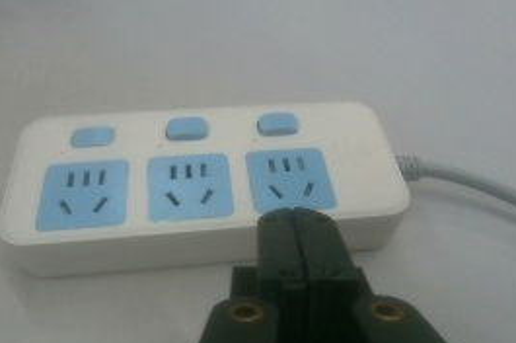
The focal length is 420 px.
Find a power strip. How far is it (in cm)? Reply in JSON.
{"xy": [141, 190], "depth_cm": 17.4}
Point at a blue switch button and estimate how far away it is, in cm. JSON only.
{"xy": [279, 121], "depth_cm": 19.7}
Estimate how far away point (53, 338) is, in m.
0.17
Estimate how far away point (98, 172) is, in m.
0.18
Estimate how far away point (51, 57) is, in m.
0.27
